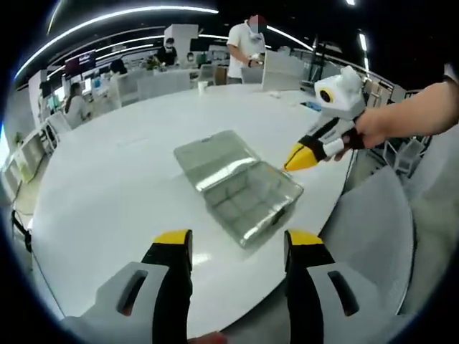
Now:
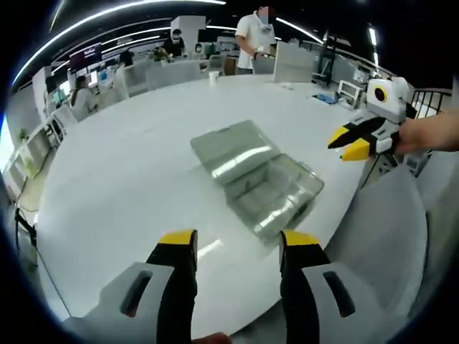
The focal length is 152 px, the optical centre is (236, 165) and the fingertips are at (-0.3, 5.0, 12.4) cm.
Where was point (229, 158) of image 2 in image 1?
[210, 166]
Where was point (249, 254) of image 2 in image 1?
[231, 257]
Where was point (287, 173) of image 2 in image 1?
[266, 180]
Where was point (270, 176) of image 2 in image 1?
[250, 183]
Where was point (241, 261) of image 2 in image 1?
[221, 265]
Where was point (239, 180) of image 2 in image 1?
[218, 187]
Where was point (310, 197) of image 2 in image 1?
[289, 203]
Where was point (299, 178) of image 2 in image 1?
[279, 185]
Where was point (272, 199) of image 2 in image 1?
[251, 205]
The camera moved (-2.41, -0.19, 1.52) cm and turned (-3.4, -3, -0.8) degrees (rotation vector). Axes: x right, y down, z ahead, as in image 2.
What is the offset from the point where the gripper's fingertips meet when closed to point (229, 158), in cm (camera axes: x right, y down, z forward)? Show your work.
In image 1: (210, 166)
Lens distortion: small
Corrected for the turn = (210, 166) rotated by (3.4, 3, 0.8) degrees = (218, 157)
Shift in x = 218 − 229 = -11 px
Pixels from centre = 218 − 236 = -18 px
Depth = (focal length × move right − pixels from centre × move ahead) / shift = (152 × (-2.41) − (-18) × 1.52) / (-11) = (-366.32 − (-27.36)) / (-11) = -338.96 / (-11) = 30.8 cm
Right of the camera ≈ -1.4 cm
Down from the camera ≈ -1.6 cm
Offset = (right, down, depth) − fingertips = (-1.4, -1.6, 30.8) − (-0.3, 5.0, 12.4) = (-1.1, -6.6, 18.4) cm
If I closed now, would that point be between the fingertips? no
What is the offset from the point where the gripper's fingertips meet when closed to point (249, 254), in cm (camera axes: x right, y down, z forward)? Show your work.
In image 1: (231, 257)
Lens distortion: too large to triangulate
Depth ≈ 21.1 cm
Right of the camera ≈ 2.2 cm
Down from the camera ≈ 14.0 cm
Offset = (right, down, depth) − fingertips = (2.2, 14.0, 21.1) − (-0.3, 5.0, 12.4) = (2.5, 9.0, 8.7) cm
If I closed now, would that point be between the fingertips? no
